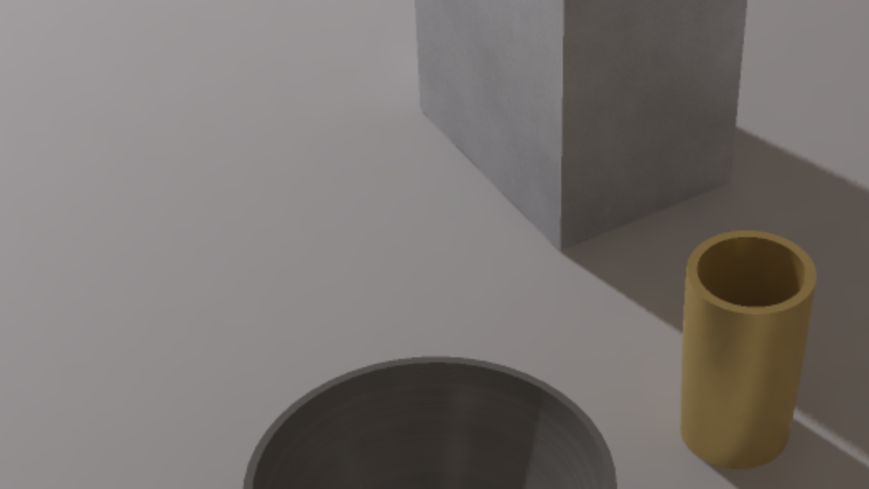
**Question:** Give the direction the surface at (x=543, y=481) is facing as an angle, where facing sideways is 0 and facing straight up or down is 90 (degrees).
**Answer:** ~41°.

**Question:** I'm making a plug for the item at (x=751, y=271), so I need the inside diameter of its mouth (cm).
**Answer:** ~2.6 cm.

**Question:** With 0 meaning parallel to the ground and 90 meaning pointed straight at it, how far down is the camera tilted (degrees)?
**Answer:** ~39°.

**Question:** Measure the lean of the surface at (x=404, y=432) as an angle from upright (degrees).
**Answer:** ~39°.

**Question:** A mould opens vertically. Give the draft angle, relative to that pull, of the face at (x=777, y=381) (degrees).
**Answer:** ~2°.

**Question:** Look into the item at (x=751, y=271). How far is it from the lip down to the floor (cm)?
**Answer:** ~5.0 cm.

